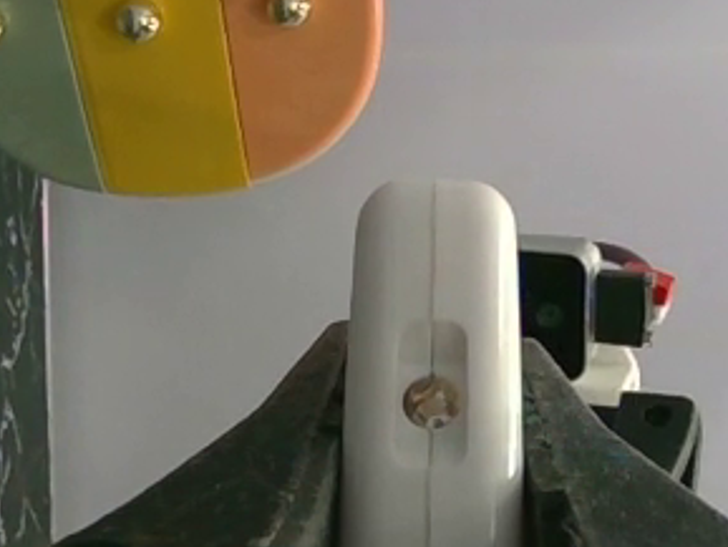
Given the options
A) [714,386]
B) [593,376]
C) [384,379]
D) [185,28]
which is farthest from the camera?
[714,386]

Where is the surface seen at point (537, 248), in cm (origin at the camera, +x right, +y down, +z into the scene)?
(5.5, -0.8, 33.8)

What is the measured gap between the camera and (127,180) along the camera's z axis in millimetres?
608

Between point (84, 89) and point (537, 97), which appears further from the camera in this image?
point (537, 97)

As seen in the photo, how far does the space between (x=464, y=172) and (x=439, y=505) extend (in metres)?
0.737

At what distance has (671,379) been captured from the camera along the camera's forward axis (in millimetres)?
799

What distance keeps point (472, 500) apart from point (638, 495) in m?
0.018

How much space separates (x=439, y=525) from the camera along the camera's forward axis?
10.0 cm

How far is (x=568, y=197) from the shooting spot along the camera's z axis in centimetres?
81.5

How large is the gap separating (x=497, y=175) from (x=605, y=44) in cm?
13.0

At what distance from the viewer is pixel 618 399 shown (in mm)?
324

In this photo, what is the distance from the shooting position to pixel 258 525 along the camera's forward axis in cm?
8.3

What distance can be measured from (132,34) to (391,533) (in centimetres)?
48.1

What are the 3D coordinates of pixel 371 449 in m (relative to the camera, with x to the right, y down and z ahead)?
(0.001, 0.016, 0.103)

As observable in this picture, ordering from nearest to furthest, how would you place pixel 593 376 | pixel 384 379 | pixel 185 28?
pixel 384 379, pixel 593 376, pixel 185 28

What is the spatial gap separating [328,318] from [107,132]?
295mm

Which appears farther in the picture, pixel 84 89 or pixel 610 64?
pixel 610 64

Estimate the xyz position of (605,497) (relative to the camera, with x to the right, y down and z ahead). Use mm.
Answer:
(19, 18, 87)

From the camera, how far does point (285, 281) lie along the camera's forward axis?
2.766 feet

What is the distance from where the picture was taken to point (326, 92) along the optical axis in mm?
576

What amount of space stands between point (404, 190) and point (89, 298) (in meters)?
0.773

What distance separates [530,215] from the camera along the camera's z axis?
2.683ft
